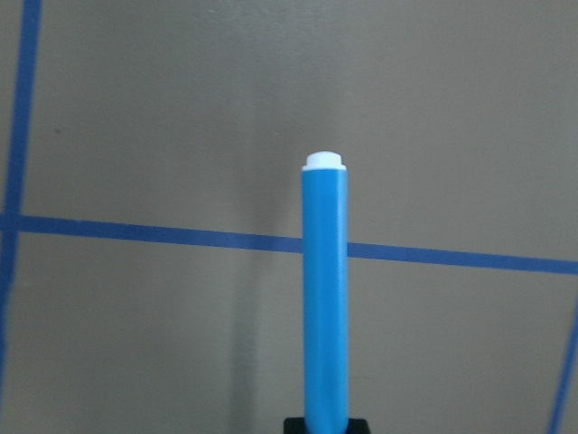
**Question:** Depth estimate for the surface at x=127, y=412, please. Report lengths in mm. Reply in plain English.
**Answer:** That's 282 millimetres.

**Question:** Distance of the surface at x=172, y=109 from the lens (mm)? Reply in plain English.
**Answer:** The surface at x=172, y=109 sits about 261 millimetres away.

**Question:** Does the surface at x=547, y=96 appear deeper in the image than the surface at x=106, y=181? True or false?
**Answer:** True.

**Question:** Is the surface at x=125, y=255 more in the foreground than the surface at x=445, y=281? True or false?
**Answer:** True.

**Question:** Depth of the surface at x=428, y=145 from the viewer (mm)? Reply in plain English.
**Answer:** I'd say 299 millimetres.

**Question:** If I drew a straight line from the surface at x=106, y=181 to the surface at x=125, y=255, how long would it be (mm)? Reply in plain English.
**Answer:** Around 48 millimetres.

